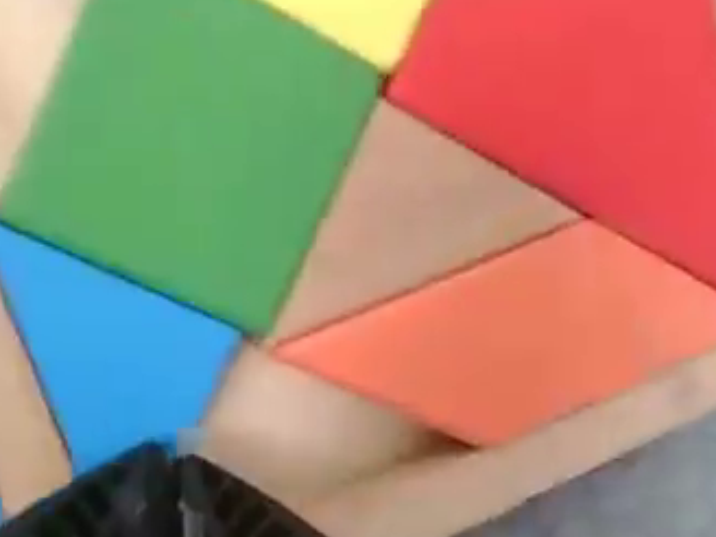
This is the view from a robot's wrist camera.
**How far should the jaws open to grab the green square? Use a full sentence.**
A grasp on the green square requires a jaw opening of about 3.7 centimetres.

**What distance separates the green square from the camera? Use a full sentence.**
The camera sees the green square at a depth of 12.1 centimetres.

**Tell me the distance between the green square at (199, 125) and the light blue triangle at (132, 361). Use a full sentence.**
The estimated distance from the light blue triangle at (132, 361) to the green square at (199, 125) is 3.0 centimetres.

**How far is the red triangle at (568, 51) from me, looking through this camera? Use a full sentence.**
The distance between the lens and the red triangle at (568, 51) is 13.3 centimetres.

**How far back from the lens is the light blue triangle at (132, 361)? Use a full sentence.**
The light blue triangle at (132, 361) is at a depth of 12.4 centimetres.

